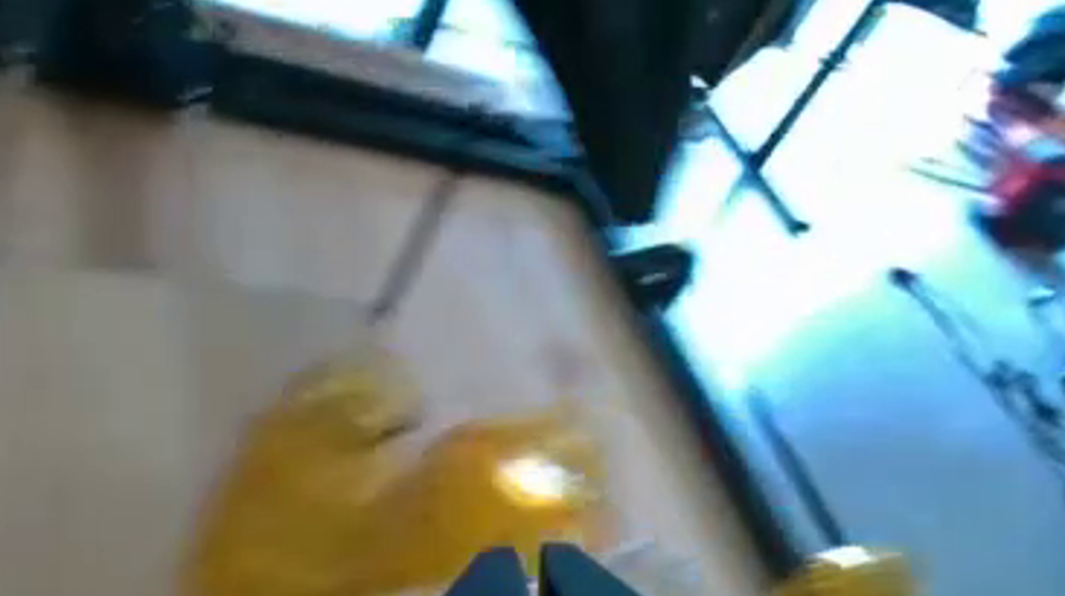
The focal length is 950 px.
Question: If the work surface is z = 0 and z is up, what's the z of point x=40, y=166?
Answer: Around 0.0 centimeters

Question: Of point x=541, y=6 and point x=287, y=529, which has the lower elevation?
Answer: Point x=287, y=529

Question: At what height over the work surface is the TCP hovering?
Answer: Around 26.9 centimeters

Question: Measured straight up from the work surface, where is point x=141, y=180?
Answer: Around 0.0 centimeters

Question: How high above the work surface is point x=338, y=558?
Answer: Around 10.6 centimeters

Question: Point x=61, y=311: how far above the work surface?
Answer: Around 4.5 centimeters

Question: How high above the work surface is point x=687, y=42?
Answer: Around 28.8 centimeters

